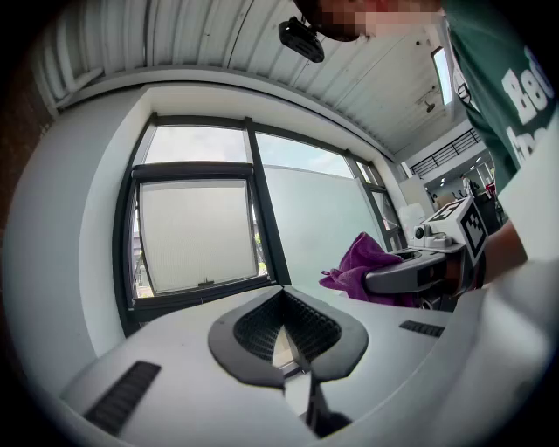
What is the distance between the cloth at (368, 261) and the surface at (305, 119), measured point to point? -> about 167.3 centimetres
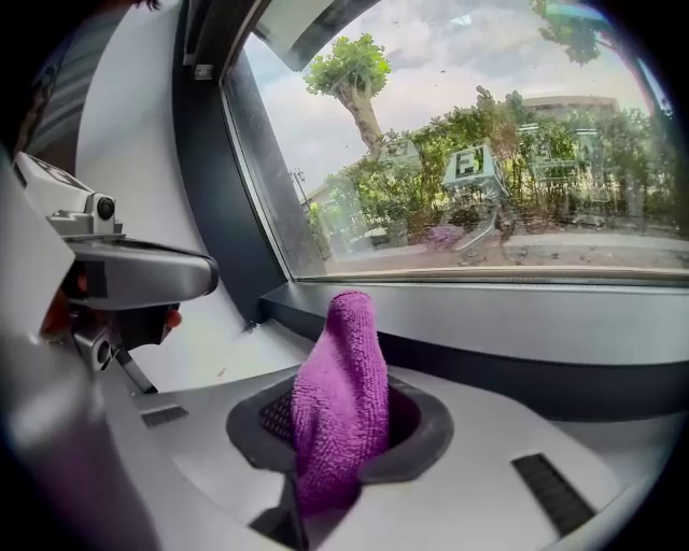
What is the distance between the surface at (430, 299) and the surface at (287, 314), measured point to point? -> about 18.6 centimetres
